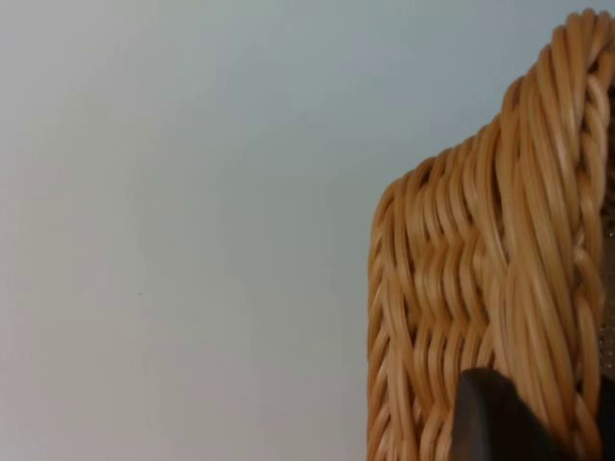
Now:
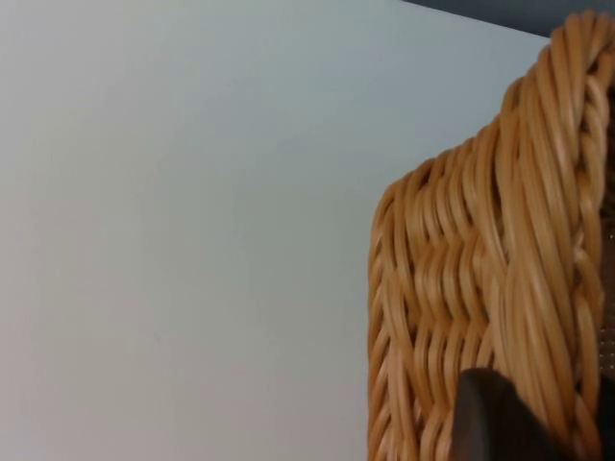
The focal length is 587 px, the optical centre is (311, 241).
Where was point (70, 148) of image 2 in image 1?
[44, 97]
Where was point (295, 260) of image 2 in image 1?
[282, 216]
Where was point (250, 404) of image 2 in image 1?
[236, 361]
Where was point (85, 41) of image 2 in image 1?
out of view
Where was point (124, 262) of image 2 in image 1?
[104, 217]
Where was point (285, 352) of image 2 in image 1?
[272, 309]
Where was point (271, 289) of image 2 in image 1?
[257, 245]
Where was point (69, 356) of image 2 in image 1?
[49, 312]
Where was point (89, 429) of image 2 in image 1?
[71, 386]
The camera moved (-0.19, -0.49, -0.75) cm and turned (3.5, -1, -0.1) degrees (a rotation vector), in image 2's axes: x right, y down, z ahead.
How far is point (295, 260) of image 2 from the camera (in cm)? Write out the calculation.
Same point in image 1: (282, 216)
Lens distortion: small
Corrected for the turn = (282, 216) rotated by (-3.5, 1, 0.1) degrees = (292, 252)
Disparity in y = 252 - 260 = -8 px, too small to triangulate
Depth by eye: about 34.0 cm
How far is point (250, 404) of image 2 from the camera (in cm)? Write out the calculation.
Same point in image 1: (236, 361)
Lens distortion: small
Corrected for the turn = (236, 361) rotated by (-3.5, 1, 0.1) degrees = (245, 398)
Disparity in y = 398 - 404 = -6 px, too small to triangulate
Depth by eye: about 30.6 cm
